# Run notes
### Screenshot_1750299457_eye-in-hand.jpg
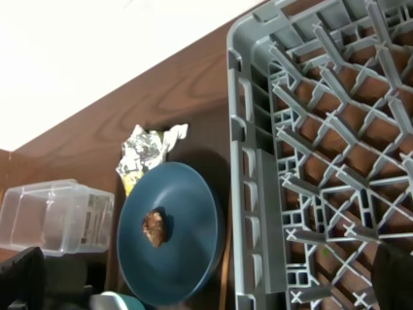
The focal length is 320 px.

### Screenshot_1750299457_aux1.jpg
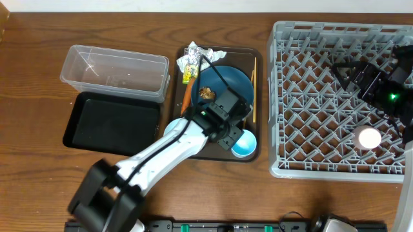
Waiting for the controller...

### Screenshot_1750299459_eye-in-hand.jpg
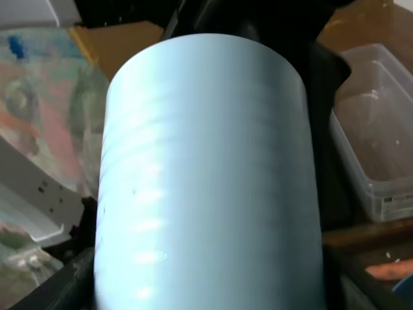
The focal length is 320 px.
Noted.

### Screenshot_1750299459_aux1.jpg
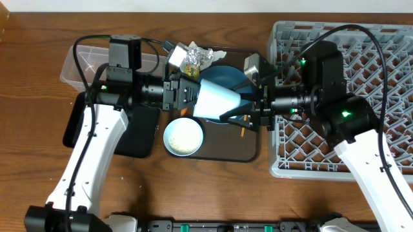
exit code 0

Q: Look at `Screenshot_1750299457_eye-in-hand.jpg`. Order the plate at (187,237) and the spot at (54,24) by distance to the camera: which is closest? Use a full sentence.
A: Measured from the camera, the closer of the plate at (187,237) and the spot at (54,24) is the plate at (187,237).
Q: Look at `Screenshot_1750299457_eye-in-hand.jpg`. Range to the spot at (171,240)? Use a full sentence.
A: The camera is separated from the spot at (171,240) by 49.7 centimeters.
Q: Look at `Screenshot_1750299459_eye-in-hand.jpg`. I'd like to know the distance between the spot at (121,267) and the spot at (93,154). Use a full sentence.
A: The spot at (121,267) and the spot at (93,154) are 104.8 centimeters apart.
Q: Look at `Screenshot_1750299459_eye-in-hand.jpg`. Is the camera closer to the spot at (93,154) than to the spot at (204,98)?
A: No
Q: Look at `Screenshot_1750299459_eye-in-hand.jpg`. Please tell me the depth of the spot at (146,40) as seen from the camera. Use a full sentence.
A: The spot at (146,40) has a depth from the camera of 83.9 centimeters.
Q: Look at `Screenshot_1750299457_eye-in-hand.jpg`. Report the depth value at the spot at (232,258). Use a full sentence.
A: The estimated depth of the spot at (232,258) from the camera is 42.4 centimeters.
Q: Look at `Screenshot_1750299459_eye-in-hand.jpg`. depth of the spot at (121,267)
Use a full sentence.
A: The distance from the camera to the spot at (121,267) is 7.5 centimeters.
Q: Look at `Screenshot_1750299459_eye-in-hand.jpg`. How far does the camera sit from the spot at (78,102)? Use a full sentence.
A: Measured from the camera, the spot at (78,102) is 92.9 centimeters away.
